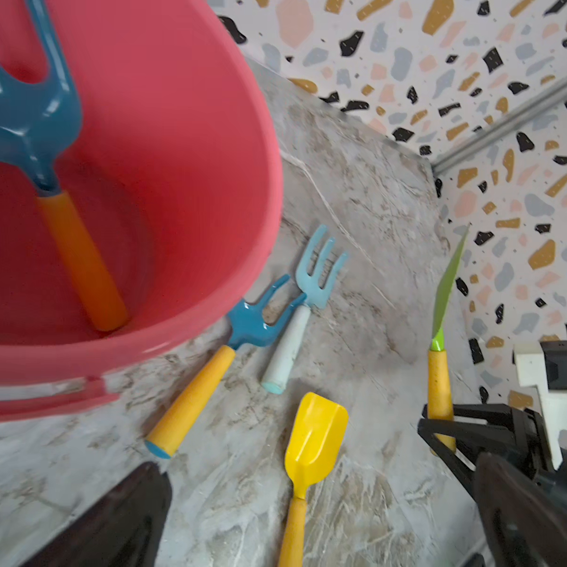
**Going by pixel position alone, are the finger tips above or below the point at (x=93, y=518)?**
above

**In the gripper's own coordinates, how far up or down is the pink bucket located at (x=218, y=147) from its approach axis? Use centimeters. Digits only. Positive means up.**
7.5

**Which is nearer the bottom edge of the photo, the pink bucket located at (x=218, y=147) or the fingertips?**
the fingertips

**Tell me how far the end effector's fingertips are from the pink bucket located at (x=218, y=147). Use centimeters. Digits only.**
19.7

